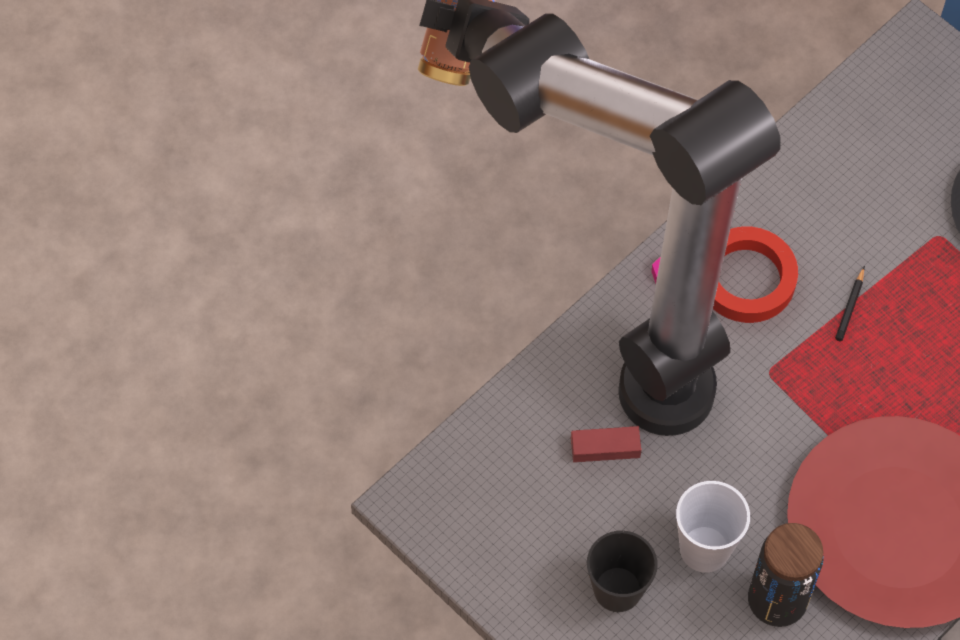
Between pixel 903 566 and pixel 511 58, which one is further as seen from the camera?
pixel 903 566

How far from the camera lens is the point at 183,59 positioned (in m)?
3.906

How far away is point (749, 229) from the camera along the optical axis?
2.767m

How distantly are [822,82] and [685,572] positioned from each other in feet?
2.120

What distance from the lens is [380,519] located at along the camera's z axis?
2.628 m

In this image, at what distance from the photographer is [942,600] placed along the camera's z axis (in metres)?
2.576

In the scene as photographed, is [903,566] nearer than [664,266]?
No

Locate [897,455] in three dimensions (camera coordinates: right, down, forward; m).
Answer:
(0.455, 0.148, 2.658)

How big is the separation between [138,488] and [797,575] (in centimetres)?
138.7

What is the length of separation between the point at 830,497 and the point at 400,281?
1.226 meters

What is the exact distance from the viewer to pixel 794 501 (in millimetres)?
2617

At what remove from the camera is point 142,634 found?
3.466 m

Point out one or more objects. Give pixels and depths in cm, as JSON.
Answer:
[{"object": "jar", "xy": [785, 574], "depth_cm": 244.9}, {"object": "plate", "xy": [886, 519], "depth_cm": 262.8}]

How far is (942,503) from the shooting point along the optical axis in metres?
2.637

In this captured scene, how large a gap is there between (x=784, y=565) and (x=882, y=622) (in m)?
0.169

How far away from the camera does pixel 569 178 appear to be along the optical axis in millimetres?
3812

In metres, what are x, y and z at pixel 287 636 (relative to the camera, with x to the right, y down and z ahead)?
(-0.274, 0.450, 3.466)

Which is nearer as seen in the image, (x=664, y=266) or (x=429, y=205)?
(x=664, y=266)
